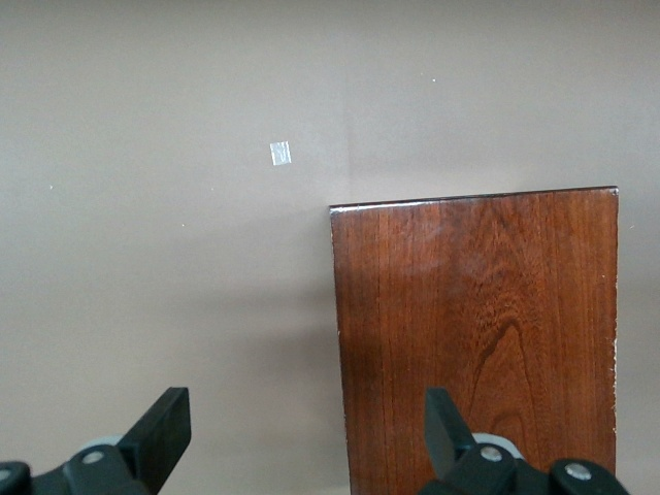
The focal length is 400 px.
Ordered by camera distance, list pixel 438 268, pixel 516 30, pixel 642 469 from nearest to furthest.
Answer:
pixel 438 268, pixel 516 30, pixel 642 469

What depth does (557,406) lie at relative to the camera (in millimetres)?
373

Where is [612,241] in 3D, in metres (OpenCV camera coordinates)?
(0.250, -0.009, 0.356)

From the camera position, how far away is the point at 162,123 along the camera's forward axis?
1.760 feet

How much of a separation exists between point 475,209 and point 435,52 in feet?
0.98

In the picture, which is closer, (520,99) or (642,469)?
(520,99)

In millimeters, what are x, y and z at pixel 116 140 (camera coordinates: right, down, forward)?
(-294, -151, 538)

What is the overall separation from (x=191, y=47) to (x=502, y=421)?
0.57 metres

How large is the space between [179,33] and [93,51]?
0.12 meters

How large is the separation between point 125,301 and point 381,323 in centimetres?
39.4

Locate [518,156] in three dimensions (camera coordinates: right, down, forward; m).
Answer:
(0.257, -0.133, 0.552)

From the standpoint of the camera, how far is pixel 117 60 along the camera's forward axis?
1.728 ft

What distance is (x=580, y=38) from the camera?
536 millimetres

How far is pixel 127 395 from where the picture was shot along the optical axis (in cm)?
57.6

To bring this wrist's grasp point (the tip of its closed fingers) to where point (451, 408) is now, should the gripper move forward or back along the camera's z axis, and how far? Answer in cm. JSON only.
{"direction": "back", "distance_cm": 3.3}

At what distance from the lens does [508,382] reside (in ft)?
1.21

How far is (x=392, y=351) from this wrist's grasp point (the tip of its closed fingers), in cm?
20.9

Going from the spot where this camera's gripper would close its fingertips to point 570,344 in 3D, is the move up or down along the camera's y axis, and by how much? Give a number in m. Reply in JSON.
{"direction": "down", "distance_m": 0.024}

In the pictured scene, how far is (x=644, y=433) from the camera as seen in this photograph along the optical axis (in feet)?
2.00

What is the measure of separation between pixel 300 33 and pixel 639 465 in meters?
0.81

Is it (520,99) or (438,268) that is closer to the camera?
(438,268)

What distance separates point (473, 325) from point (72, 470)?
0.32 m

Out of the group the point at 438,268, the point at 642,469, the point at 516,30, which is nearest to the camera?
the point at 438,268

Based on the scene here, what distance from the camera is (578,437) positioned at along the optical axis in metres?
0.38

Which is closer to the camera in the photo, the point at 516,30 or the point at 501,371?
the point at 501,371

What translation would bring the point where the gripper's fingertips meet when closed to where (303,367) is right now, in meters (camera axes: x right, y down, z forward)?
(-0.032, 0.105, 0.413)

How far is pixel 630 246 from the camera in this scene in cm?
57.0
